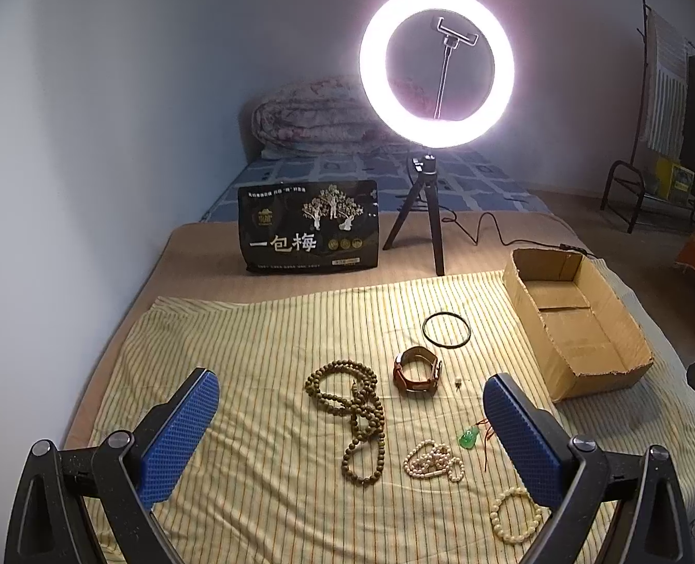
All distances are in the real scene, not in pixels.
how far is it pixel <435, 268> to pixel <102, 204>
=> 603 mm.
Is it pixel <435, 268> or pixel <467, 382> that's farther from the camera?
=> Pixel <435, 268>.
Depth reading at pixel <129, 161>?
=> 478 mm.
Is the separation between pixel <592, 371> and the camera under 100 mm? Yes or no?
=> No.
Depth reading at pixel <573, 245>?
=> 623 mm.
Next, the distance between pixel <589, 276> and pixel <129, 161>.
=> 873 mm.
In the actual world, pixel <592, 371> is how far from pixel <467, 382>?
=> 194 mm.
